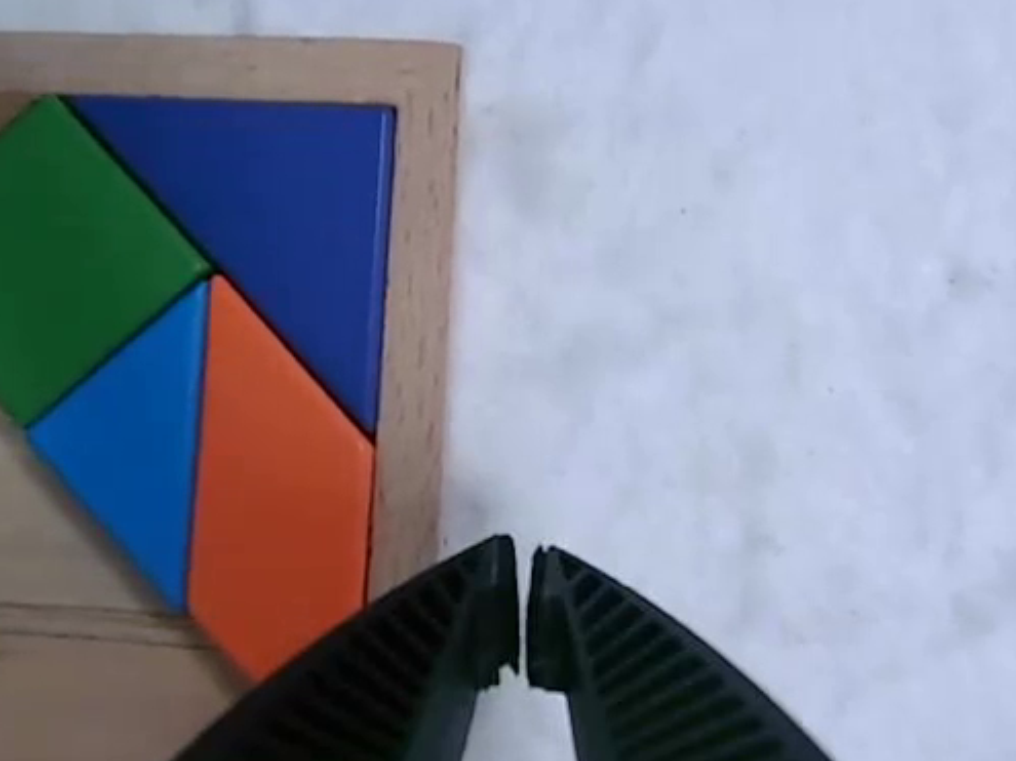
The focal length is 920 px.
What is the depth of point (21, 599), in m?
0.144
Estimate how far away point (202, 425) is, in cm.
14.1
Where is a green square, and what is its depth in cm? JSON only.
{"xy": [37, 257], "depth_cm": 14.3}
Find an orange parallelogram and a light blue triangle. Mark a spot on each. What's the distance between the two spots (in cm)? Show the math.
Orange parallelogram: at (284, 495), depth ≈ 14.1 cm
Light blue triangle: at (132, 433), depth ≈ 14.1 cm
Offset in the image plane ≈ 2.5 cm
Depth offset = 14.1 − 14.1 = 0.0 cm
Straight-line distance = √(offset in the image plane² + depth offset²) = √(2.5² + 0.0²) = 2.5 cm
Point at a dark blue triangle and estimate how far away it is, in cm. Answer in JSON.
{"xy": [284, 208], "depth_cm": 14.4}
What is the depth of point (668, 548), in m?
0.148
